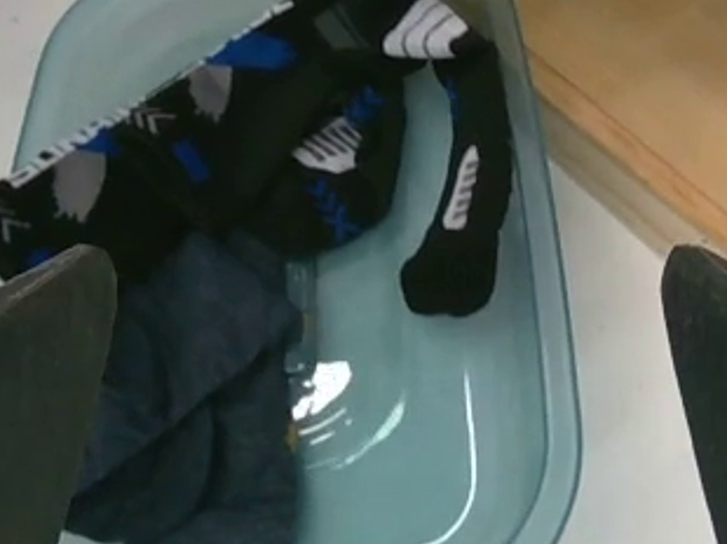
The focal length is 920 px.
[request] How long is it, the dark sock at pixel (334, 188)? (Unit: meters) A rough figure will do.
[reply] close to 0.10 m
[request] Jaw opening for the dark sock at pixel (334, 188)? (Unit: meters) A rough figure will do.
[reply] Just about 0.06 m.
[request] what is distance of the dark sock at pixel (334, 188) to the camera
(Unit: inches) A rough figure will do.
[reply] 19 in.
